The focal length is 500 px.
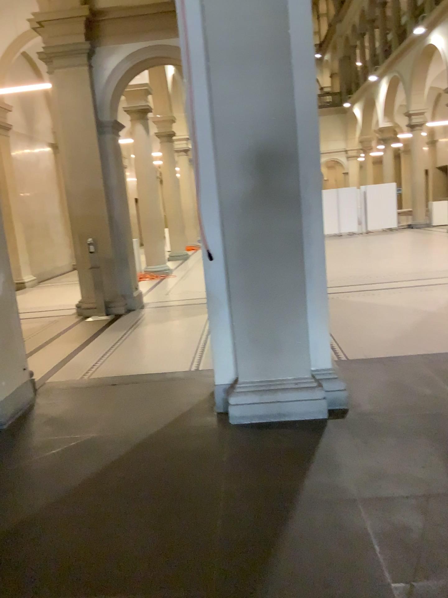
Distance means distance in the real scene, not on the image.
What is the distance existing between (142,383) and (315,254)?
6.83 ft

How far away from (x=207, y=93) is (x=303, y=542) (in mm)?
2811

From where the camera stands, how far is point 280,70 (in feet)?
10.9

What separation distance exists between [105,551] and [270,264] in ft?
6.75

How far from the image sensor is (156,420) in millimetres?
3816

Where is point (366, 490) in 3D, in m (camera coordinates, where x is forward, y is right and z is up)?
(2.66, 0.77, -1.06)

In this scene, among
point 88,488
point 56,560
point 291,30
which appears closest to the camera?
point 56,560

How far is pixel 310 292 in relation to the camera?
3668 millimetres

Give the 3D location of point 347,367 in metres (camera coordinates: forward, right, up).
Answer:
(4.52, 1.13, -0.68)

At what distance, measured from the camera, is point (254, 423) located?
141 inches

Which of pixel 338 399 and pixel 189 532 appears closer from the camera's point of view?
pixel 189 532

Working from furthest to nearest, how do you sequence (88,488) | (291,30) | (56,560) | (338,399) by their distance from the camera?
(338,399)
(291,30)
(88,488)
(56,560)

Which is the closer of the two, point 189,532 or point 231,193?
point 189,532

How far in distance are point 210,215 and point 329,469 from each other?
188cm

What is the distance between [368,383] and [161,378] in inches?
74.9

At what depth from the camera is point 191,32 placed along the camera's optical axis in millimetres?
3432

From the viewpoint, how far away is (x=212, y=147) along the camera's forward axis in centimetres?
349

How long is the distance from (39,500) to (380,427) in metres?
2.19

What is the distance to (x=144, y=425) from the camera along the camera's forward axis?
3.74 m

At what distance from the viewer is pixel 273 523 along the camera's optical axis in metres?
2.46

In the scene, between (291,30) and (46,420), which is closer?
(291,30)

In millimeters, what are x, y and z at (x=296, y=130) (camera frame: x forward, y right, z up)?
(3430, 507, 1115)

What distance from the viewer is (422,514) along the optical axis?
2432 millimetres
